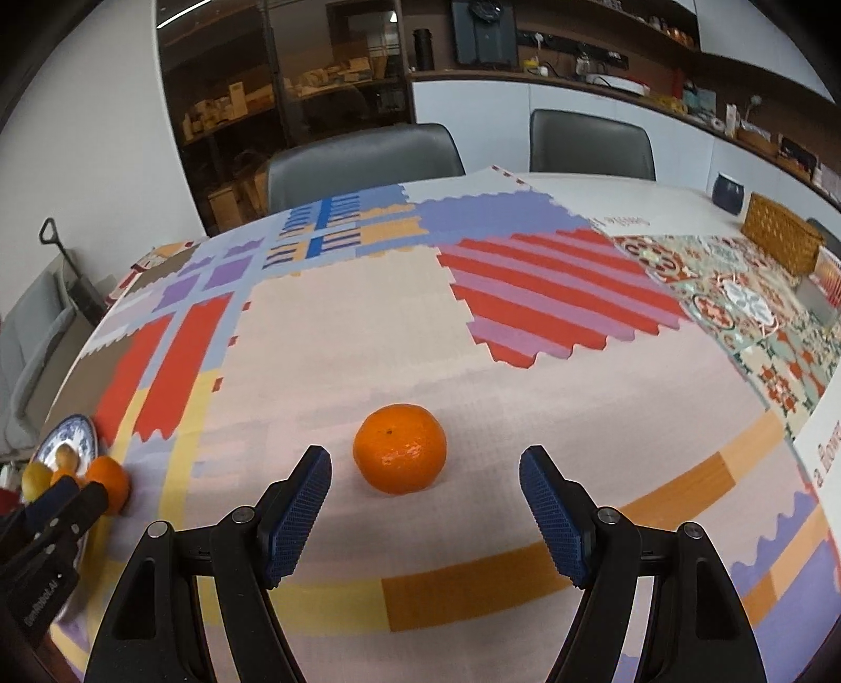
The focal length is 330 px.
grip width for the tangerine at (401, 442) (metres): 0.038
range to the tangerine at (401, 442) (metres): 0.123
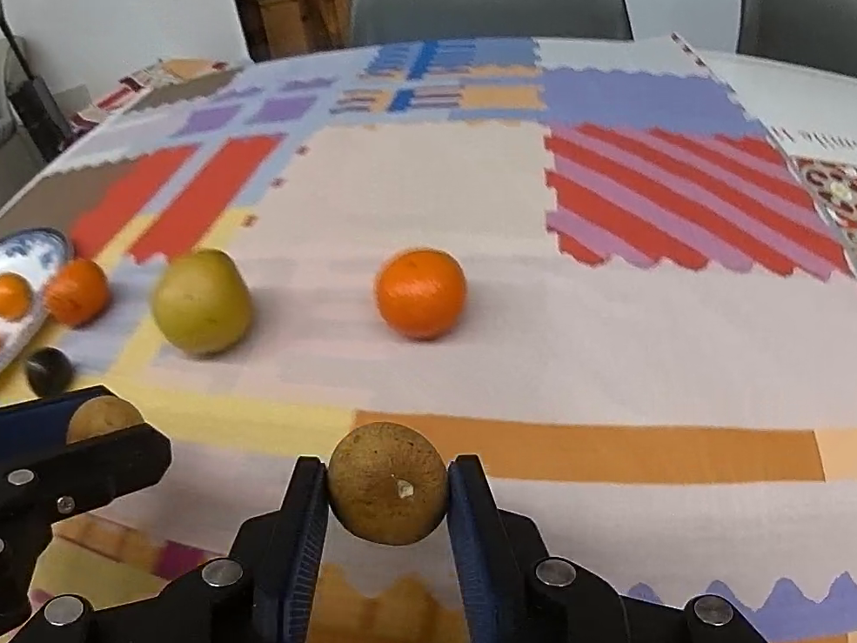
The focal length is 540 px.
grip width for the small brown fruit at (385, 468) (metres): 0.025
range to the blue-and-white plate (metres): 0.350
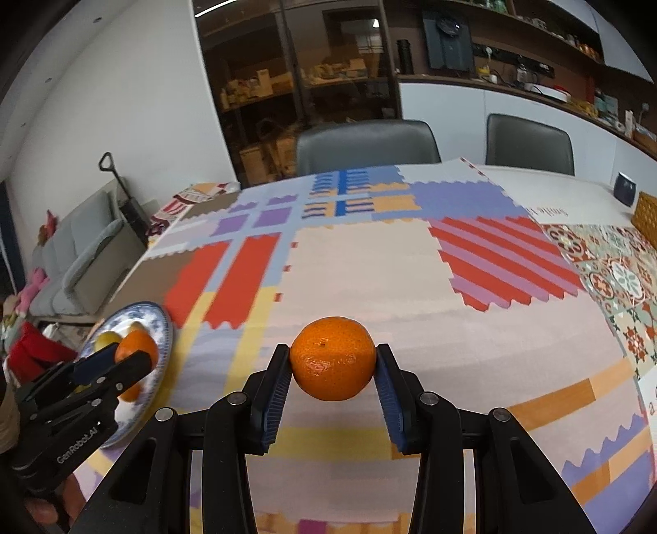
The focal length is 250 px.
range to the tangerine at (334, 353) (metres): 0.100
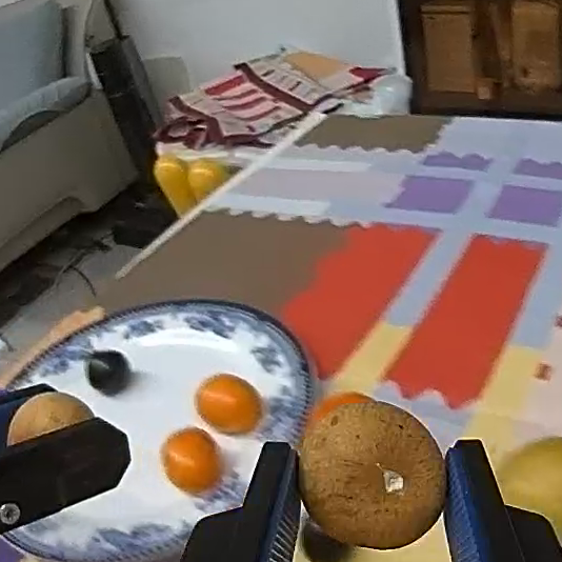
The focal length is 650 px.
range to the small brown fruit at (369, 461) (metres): 0.106
